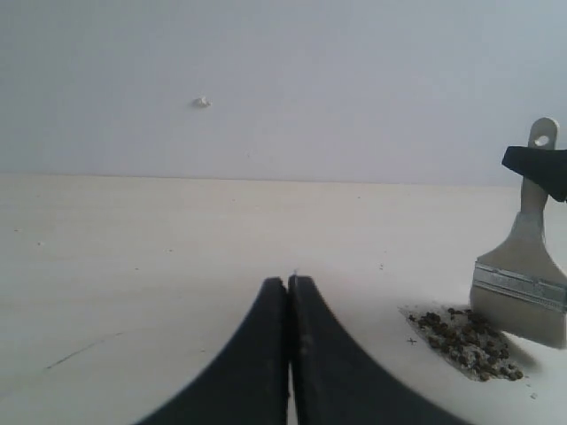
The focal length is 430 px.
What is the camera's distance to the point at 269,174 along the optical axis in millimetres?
754

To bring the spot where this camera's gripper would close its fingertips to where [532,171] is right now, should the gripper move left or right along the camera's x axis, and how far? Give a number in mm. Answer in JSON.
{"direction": "right", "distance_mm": 192}

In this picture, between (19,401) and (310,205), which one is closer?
(19,401)

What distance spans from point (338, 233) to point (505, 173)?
20.38 inches

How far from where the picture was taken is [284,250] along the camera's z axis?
1.731ft

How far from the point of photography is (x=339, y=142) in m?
0.764

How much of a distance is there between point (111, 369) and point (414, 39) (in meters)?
0.633

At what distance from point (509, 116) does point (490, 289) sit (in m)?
0.561

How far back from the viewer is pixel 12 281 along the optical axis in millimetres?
400

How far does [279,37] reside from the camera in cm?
63.3

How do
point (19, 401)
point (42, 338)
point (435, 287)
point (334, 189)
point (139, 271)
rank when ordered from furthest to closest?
point (334, 189) > point (435, 287) > point (139, 271) > point (42, 338) > point (19, 401)

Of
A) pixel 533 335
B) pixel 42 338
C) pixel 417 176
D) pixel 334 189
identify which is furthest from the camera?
pixel 417 176

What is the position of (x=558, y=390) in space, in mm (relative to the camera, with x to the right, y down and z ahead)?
(230, 164, 365)

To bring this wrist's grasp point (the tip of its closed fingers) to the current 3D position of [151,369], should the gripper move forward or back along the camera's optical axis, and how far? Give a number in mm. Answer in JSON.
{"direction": "forward", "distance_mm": 203}

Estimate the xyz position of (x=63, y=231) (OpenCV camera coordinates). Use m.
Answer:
(-0.246, 0.044, 0.495)

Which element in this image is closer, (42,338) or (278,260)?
(42,338)

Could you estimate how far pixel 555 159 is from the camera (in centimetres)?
33.1

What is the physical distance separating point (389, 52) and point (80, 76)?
0.461 meters

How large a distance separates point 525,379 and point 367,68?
1.621ft

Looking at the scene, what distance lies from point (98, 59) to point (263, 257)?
338 millimetres

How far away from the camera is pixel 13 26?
1.725ft

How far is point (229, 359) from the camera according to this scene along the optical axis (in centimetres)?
7.8

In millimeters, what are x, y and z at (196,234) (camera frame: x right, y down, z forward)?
(-105, 51, 533)

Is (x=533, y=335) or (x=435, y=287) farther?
(x=435, y=287)

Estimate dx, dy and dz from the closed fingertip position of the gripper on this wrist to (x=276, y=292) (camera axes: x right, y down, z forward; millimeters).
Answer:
(-3, -8, -15)

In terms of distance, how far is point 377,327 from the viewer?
1.354ft

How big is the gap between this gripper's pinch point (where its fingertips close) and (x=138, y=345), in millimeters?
269
